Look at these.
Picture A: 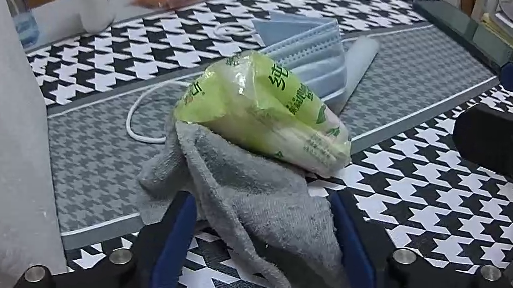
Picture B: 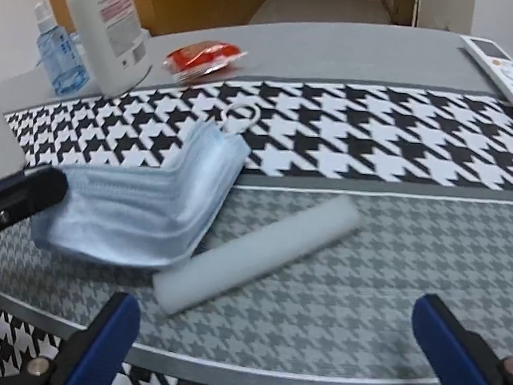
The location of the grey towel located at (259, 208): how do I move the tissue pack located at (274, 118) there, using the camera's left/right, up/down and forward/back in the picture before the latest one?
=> left by 1 centimetre, down by 4 centimetres and back by 2 centimetres
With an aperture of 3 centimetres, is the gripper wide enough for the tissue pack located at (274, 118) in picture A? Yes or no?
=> no
